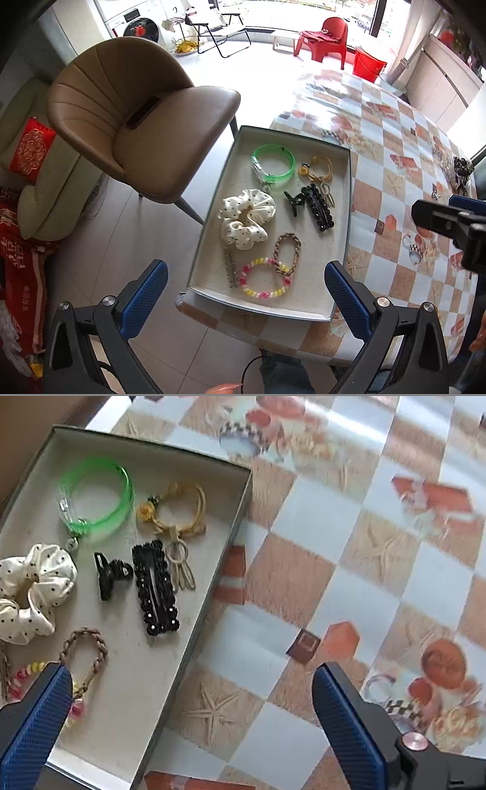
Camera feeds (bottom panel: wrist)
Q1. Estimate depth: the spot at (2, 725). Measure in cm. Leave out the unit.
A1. 7.9

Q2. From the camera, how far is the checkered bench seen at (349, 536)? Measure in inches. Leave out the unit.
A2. 12.4

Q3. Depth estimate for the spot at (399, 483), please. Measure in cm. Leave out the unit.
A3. 32.5

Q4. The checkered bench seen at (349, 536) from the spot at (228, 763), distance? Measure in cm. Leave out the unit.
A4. 22.0

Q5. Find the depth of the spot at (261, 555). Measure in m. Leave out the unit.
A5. 0.313

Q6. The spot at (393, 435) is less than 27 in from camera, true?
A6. Yes.

